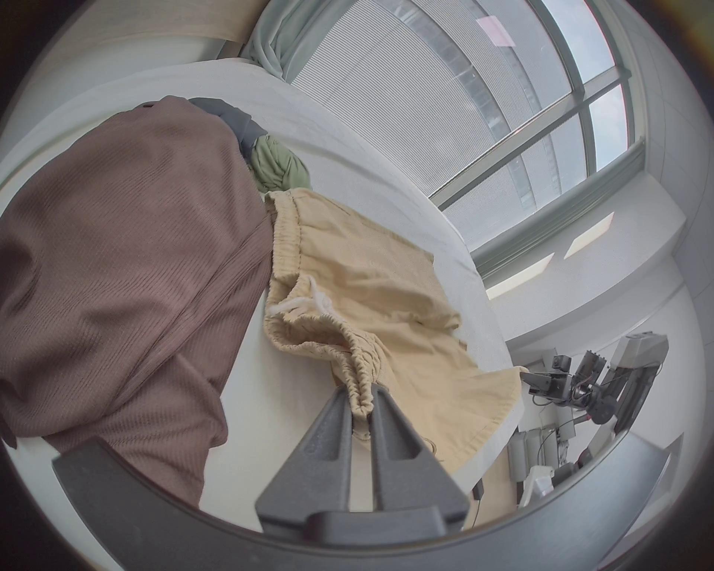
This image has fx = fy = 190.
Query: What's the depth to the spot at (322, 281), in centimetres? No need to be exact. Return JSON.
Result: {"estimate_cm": 21}
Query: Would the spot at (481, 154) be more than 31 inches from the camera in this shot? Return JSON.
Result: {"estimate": true}
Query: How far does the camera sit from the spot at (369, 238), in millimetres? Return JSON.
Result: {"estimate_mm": 347}
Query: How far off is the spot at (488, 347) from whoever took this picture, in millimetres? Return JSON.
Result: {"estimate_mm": 622}
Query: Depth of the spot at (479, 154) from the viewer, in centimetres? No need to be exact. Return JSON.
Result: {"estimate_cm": 111}
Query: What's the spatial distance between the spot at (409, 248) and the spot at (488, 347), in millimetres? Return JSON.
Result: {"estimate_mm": 514}
